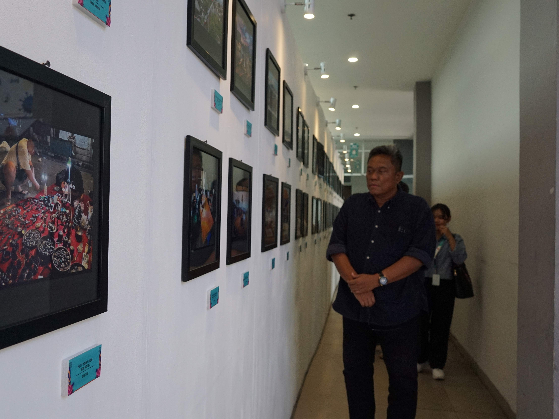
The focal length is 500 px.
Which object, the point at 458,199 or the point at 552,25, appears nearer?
the point at 552,25

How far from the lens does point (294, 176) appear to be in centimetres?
512

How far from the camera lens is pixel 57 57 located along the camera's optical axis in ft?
3.21

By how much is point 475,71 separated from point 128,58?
22.0 ft

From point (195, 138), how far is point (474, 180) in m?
5.93

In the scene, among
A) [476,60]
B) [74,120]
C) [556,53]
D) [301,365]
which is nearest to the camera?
[74,120]

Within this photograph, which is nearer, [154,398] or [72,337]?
[72,337]

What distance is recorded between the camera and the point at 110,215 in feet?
4.01

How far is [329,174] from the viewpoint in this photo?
10584 millimetres

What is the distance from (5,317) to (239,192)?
6.05 feet

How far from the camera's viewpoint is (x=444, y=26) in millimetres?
8480

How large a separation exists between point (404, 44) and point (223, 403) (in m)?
8.43

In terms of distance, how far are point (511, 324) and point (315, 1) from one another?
507 cm

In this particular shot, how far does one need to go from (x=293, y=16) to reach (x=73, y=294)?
769 centimetres

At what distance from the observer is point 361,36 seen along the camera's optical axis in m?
8.98

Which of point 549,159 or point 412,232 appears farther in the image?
point 412,232

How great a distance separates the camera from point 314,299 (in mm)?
7122

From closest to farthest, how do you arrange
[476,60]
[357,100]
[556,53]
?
[556,53] → [476,60] → [357,100]

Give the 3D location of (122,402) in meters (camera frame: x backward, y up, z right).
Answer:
(-1.33, -0.52, -0.43)

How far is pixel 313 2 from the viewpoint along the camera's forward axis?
421 cm

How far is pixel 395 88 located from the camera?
41.4 feet

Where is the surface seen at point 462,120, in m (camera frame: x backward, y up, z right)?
(-8.01, 1.40, 2.86)

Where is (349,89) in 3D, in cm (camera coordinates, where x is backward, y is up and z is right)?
(-1285, 306, 178)
